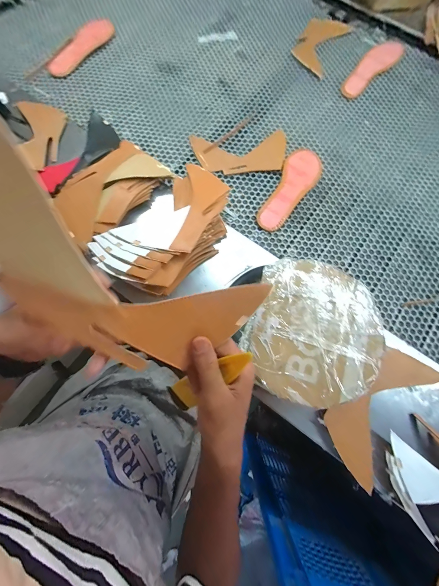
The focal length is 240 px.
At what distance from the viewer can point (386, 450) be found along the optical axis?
15.28 inches

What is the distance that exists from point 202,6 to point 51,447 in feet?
3.785

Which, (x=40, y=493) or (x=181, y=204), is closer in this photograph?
(x=40, y=493)

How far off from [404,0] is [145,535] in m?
1.350

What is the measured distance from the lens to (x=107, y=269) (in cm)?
43.0

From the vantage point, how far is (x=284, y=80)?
0.699 m

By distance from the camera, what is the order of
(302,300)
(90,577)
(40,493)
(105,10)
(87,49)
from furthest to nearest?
(105,10), (87,49), (302,300), (40,493), (90,577)

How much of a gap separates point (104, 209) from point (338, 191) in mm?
527

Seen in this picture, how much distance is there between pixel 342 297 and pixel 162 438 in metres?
0.413

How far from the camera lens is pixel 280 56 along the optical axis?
713mm

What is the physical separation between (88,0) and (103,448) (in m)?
1.252

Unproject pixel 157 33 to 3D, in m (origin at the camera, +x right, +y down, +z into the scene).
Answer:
(-0.182, -0.756, 0.712)

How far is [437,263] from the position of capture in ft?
1.753

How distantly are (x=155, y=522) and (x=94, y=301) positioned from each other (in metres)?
0.277

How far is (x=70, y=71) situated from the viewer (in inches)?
26.12

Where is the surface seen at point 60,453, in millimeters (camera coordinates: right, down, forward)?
(-181, 182, 278)

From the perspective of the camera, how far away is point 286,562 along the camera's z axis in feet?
1.348

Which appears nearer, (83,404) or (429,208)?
(83,404)

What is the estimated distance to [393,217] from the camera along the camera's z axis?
0.565 meters

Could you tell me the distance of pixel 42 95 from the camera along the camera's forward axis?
62.1cm

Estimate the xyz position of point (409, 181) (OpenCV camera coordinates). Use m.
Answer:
(0.467, -0.274, 0.599)

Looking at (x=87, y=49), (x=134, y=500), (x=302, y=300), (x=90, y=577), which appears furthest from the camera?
(x=87, y=49)

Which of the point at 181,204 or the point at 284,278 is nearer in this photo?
the point at 284,278
